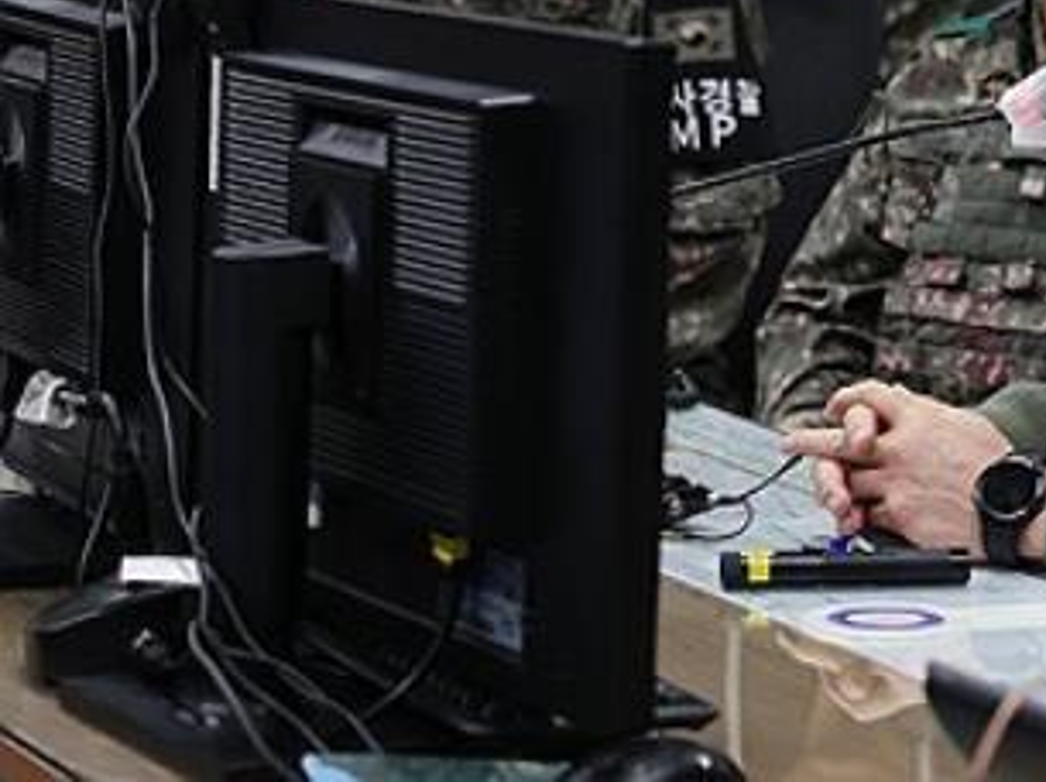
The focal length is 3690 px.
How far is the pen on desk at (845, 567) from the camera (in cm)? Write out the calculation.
Endpoints: (718, 571), (973, 566)
Physical span ≈ 18.1 cm
Span in pixels = √((973 − 718)² + (571 − 566)²) = 255 px
Depth = focal length × physical span ÷ span in pixels = 3690 × 18.1 ÷ 255 = 261.9 cm
